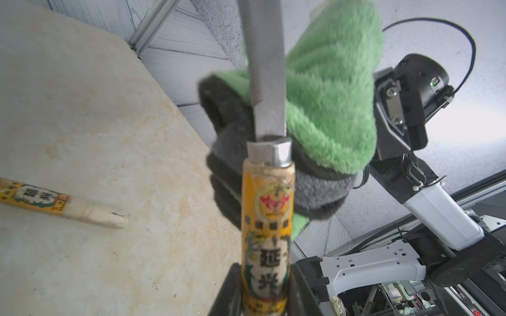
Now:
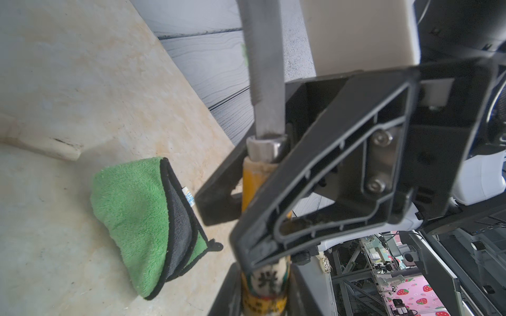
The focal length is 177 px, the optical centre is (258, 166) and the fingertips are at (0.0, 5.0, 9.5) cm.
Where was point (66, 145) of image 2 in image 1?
[119, 217]
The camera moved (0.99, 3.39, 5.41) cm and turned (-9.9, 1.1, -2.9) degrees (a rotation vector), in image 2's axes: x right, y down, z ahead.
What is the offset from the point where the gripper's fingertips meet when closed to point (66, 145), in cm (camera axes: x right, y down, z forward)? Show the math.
In image 1: (119, 217)
Lens distortion: small
Corrected for the turn = (119, 217) rotated by (9.9, -1.1, 2.9) degrees = (116, 179)
Parallax in x = 116 - 66 = 50 px
Pixels from centre = 116 - 258 = -142 px
Depth = (focal length * move right - pixels from centre * move ahead) / parallax = (177 * 0.99 - (-142) * 5.41) / 50 = (175.23 - (-768.22)) / 50 = 943.45 / 50 = 18.9 cm
Right of the camera = (x - centre x) * depth / focal length = (66 - 258) * 18.9 / 177 = -20.5 cm
Down from the camera = (y - centre y) * depth / focal length = (145 - 166) * 18.9 / 177 = -2.2 cm
Offset = (right, down, depth) - fingertips = (-20.5, -2.2, 18.9) - (0.0, 5.0, 9.5) = (-20.5, -7.2, 9.4) cm
Between the fingers? no
